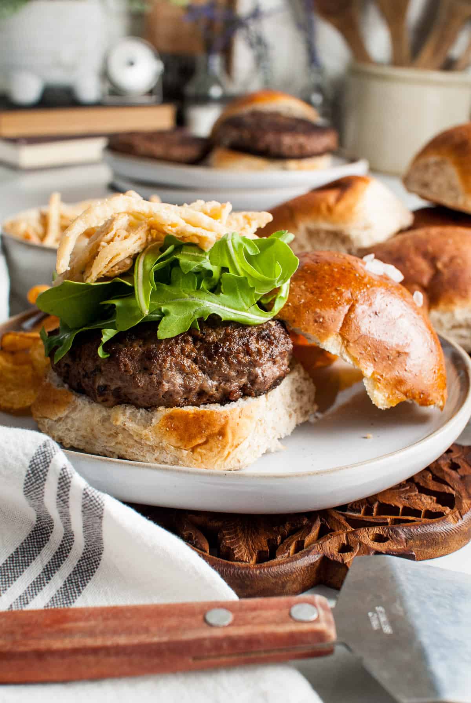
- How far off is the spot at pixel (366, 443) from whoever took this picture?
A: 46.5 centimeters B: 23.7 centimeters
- A
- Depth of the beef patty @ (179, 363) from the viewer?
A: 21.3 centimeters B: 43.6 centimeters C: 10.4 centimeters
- B
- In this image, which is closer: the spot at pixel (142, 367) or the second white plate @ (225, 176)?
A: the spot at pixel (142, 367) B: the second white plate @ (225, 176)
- A
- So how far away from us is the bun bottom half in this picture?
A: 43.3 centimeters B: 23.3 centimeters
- A
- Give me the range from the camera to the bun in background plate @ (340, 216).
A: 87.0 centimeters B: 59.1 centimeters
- B
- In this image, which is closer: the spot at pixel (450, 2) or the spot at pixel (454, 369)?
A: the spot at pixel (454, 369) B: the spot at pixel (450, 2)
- A
